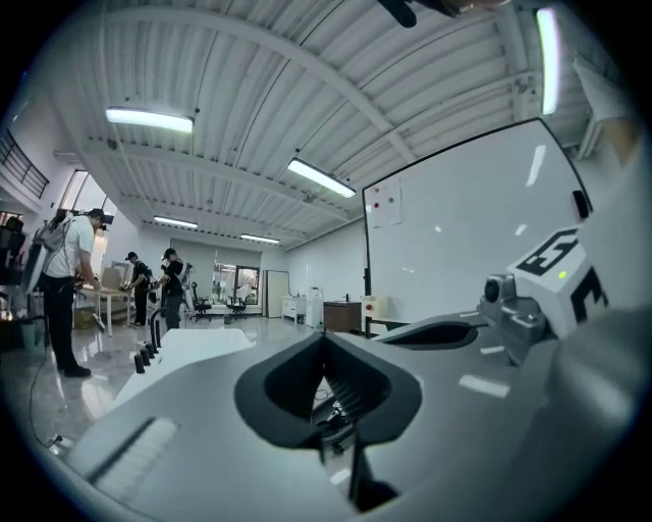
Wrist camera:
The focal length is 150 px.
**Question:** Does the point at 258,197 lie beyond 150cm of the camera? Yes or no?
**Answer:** Yes.

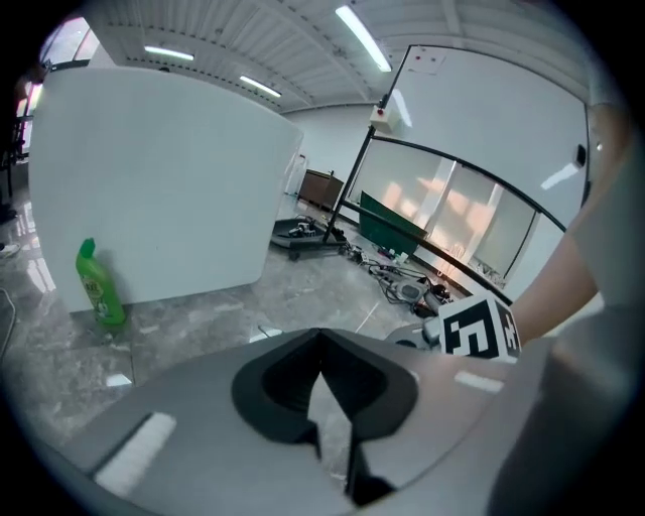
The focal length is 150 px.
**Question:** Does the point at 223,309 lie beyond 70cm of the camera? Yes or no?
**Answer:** No.

